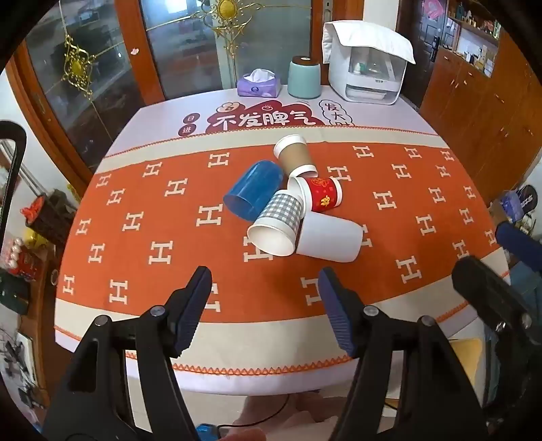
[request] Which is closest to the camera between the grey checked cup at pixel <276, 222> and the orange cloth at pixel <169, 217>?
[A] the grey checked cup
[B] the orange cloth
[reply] A
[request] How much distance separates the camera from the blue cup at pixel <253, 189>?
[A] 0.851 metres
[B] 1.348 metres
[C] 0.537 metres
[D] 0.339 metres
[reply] D
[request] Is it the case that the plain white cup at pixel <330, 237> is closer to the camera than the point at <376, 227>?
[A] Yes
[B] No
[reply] A
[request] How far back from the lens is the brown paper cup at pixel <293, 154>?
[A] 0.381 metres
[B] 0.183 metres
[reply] A
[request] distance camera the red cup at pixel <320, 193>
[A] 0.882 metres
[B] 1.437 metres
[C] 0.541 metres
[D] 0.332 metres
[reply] D
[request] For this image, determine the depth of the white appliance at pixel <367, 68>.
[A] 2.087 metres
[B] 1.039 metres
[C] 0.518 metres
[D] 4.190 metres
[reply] C
